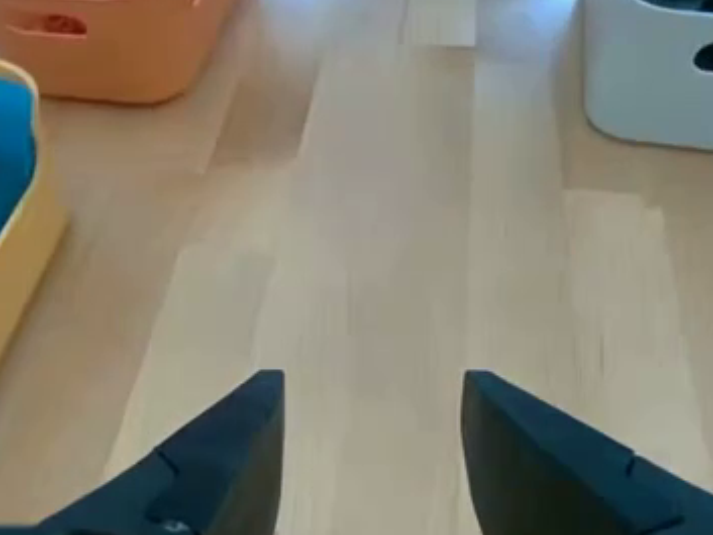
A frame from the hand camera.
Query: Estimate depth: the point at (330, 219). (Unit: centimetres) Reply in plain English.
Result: Measured from the camera, the point at (330, 219) is 33.3 centimetres away.
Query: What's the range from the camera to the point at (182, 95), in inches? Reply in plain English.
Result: The camera sees the point at (182, 95) at a depth of 15.4 inches.
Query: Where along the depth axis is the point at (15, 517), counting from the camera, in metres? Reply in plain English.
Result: Looking through the camera, the point at (15, 517) is about 0.245 metres away.
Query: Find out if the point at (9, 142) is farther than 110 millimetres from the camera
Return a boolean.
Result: true
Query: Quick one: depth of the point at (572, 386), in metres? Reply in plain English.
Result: From the viewpoint of this photo, the point at (572, 386) is 0.278 metres away.
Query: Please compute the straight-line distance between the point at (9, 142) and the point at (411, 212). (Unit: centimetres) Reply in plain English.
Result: A string stretched from the point at (9, 142) to the point at (411, 212) would measure 18.5 centimetres.
